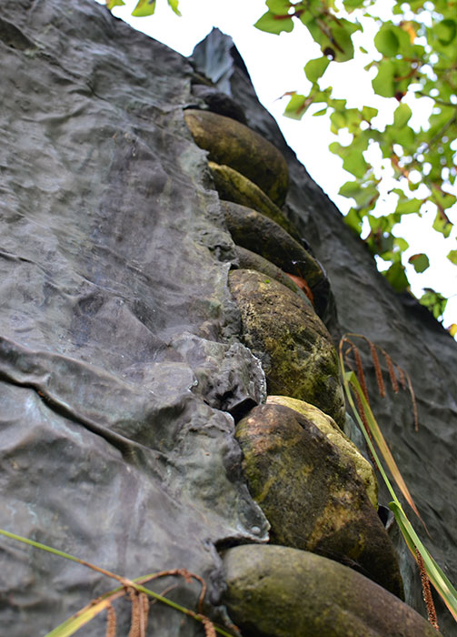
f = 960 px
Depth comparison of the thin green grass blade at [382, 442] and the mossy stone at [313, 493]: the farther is the thin green grass blade.
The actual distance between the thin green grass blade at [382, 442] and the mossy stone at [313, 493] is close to 31.1 cm.
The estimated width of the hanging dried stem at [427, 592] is 0.8 cm.
